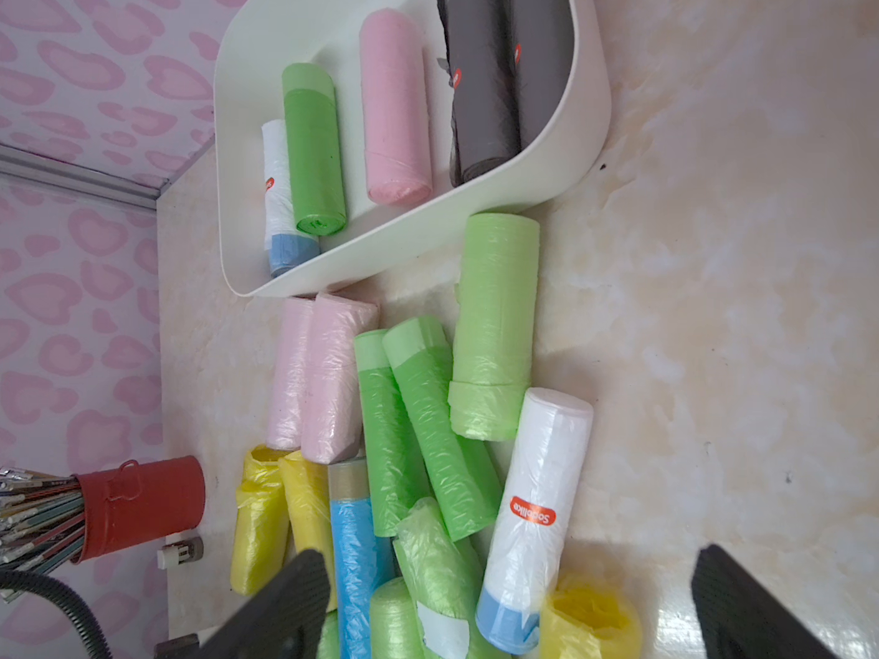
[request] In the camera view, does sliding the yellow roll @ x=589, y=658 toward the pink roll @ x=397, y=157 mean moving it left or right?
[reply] Left.
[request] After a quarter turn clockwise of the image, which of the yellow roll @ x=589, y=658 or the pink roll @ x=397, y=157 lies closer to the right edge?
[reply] The pink roll.
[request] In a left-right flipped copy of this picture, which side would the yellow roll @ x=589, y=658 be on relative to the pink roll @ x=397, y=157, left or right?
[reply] Left.
